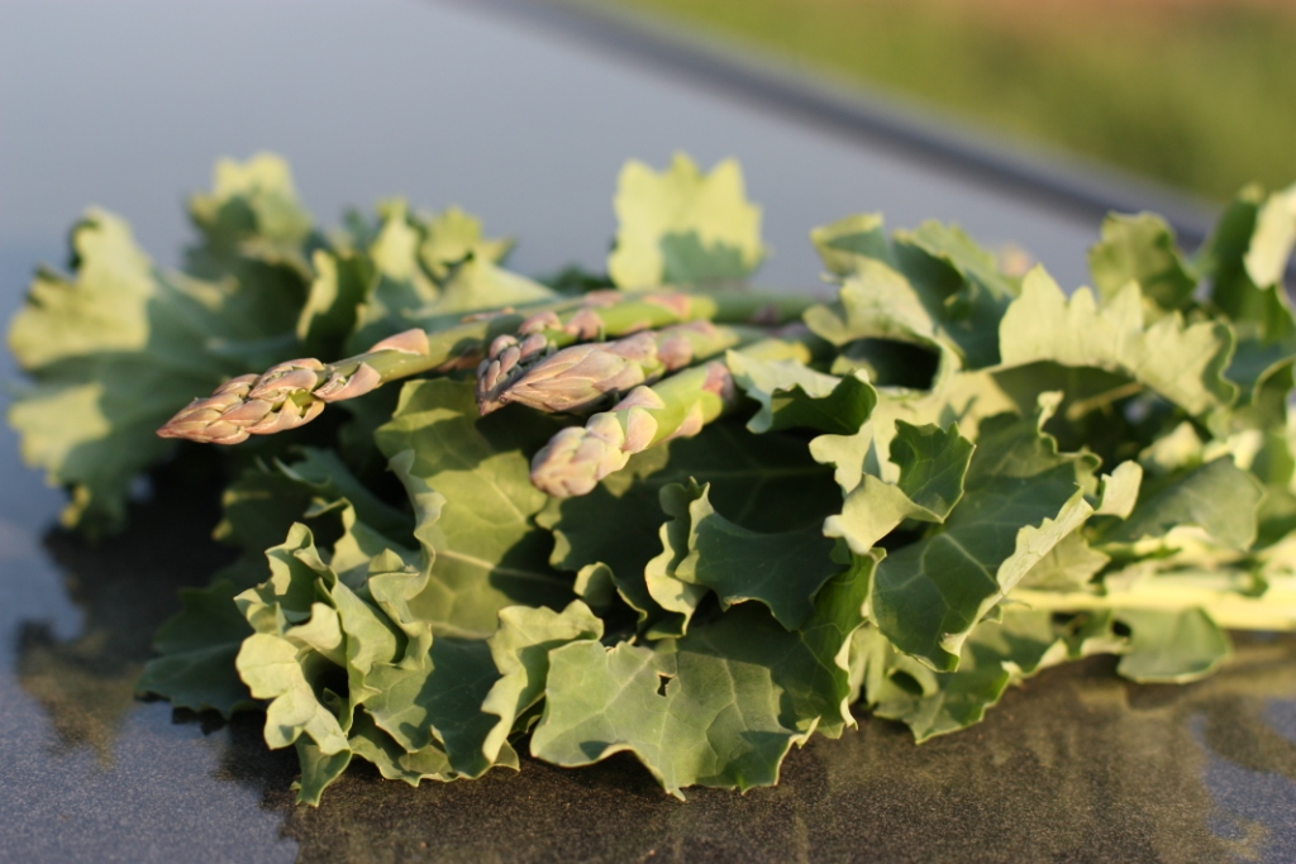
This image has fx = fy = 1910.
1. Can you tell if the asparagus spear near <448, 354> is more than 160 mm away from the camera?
yep
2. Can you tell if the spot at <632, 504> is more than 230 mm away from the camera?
yep
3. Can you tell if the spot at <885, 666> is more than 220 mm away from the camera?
yep
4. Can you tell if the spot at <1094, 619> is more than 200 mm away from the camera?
yep
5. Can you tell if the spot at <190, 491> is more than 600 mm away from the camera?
nope
